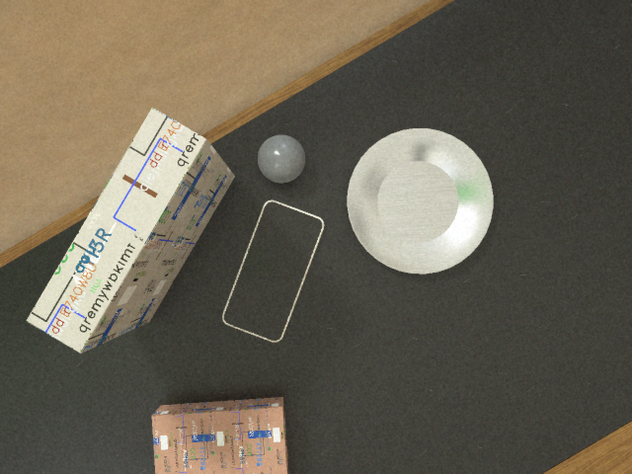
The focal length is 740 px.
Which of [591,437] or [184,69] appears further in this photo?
[184,69]

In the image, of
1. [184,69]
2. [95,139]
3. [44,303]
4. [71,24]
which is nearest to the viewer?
[44,303]

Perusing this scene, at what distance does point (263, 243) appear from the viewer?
0.89 m

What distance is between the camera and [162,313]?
89.4 cm

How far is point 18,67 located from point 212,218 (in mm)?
310

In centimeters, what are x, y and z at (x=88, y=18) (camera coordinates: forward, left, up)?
(89.1, 27.8, 26.7)

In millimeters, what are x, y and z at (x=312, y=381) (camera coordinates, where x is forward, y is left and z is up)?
(897, 4, -175)

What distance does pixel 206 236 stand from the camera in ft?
2.94

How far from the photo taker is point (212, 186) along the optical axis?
2.545 feet

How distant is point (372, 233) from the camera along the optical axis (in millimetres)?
891

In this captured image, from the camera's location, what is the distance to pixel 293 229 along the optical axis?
35.13 inches

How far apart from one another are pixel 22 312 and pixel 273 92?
1.08 metres

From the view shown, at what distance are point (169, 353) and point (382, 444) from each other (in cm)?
28.1

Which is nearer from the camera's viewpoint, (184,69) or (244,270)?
(244,270)

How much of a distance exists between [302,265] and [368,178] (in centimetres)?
13.2

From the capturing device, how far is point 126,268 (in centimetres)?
60.5

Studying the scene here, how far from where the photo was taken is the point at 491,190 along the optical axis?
890 millimetres
